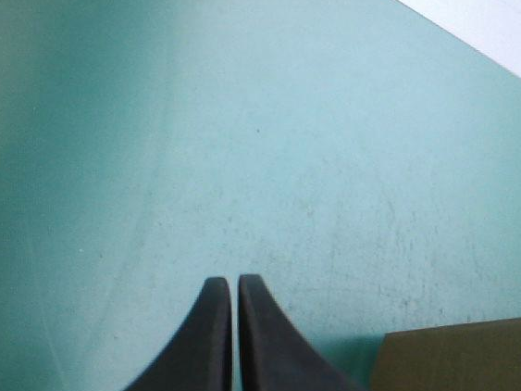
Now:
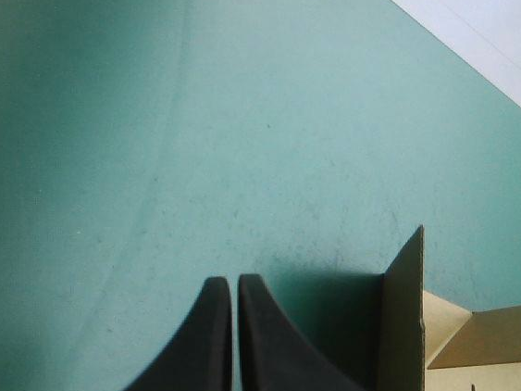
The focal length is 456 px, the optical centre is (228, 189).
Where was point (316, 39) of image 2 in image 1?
[302, 40]
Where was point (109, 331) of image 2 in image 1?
[115, 338]
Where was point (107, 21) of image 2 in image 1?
[95, 48]
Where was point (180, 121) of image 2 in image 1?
[171, 136]
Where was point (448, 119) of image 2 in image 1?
[444, 103]
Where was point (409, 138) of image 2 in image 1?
[403, 127]
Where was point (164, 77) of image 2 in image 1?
[152, 95]
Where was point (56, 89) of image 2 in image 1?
[51, 118]
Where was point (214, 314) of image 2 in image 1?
on the gripper
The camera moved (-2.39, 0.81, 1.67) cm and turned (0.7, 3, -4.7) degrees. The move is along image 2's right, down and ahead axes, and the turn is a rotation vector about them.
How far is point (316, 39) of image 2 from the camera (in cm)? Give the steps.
In image 1: (302, 40)
Lens distortion: small
Corrected for the turn = (302, 40) rotated by (-0.7, -3, 4.7) degrees = (289, 53)
Shift in x = 289 - 316 = -27 px
Pixels from centre = 289 - 228 = 61 px
Depth = (focal length * move right - pixels from centre * move ahead) / shift = (456 * (-2.39) - 61 * 1.67) / (-27) = (-1089.84 - 101.87) / (-27) = -1191.71 / (-27) = 44.1 cm
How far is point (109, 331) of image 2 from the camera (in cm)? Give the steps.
In image 1: (115, 338)
Lens distortion: small
Corrected for the turn = (115, 338) rotated by (-0.7, -3, 4.7) degrees = (76, 336)
Shift in x = 76 - 109 = -33 px
Pixels from centre = 76 - 228 = -152 px
Depth = (focal length * move right - pixels from centre * move ahead) / shift = (456 * (-2.39) - (-152) * 1.67) / (-33) = (-1089.84 - (-253.84)) / (-33) = -836 / (-33) = 25.3 cm
